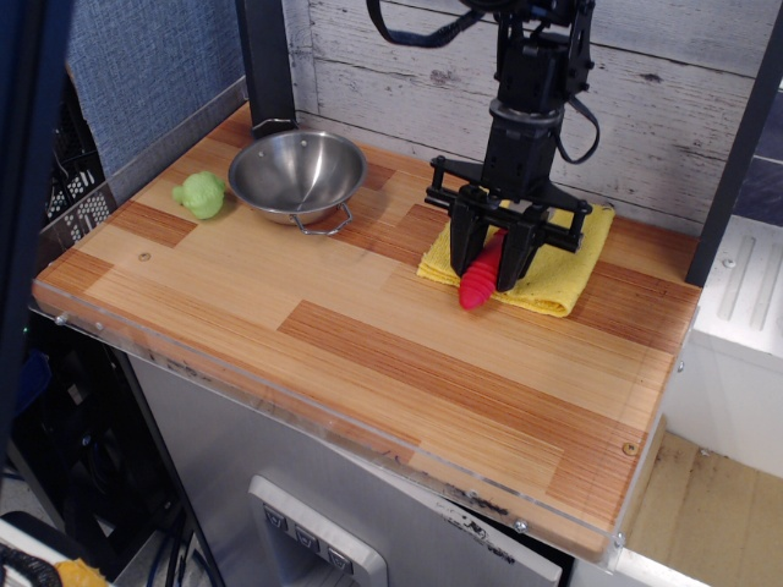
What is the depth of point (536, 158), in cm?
42.3
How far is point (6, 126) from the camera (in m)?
0.144
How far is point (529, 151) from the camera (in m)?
0.415
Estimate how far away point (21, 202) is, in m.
0.153
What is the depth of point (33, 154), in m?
0.151
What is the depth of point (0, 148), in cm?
14.4
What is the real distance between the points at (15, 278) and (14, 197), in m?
0.018
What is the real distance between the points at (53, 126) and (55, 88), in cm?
0.8
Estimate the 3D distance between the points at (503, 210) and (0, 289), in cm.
33.2
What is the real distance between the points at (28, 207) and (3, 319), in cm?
2.5
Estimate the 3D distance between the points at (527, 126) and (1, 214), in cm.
30.5
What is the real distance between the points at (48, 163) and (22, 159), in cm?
0.6
